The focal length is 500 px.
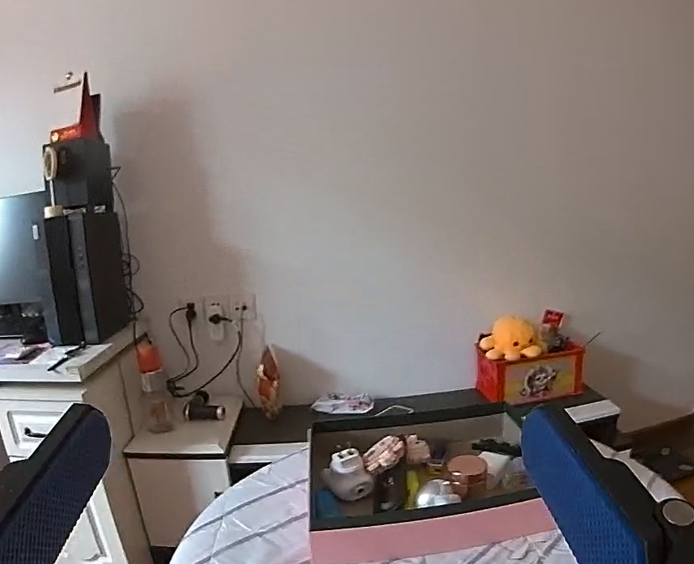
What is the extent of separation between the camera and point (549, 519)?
443mm

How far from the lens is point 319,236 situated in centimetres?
157.1

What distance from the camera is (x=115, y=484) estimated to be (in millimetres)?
1148

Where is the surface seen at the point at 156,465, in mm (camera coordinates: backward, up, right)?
(-1240, -513, -517)

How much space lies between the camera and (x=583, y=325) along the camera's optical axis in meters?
1.68

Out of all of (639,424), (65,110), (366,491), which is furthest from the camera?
(639,424)

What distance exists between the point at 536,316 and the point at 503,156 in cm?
56.2

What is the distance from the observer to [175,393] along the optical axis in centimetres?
156.4

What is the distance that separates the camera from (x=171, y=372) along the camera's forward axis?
157.6 centimetres

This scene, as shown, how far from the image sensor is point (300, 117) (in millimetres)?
1526

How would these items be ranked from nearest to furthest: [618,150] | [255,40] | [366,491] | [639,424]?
[366,491] → [255,40] → [618,150] → [639,424]

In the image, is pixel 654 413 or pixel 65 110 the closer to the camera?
pixel 65 110

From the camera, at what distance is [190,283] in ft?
5.12

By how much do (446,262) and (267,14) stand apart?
1.02 m

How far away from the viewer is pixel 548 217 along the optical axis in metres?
1.62

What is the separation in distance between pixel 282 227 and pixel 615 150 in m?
1.25

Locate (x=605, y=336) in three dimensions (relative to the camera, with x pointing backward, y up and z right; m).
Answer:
(-1.691, -0.209, 0.974)

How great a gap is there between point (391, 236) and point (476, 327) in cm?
42.5

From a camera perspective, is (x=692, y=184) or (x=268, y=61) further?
(x=692, y=184)

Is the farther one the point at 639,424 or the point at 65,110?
the point at 639,424

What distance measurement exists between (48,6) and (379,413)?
6.153ft

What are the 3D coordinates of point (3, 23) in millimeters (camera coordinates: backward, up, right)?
(-1398, 1001, -1318)

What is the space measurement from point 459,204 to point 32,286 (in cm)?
141.1
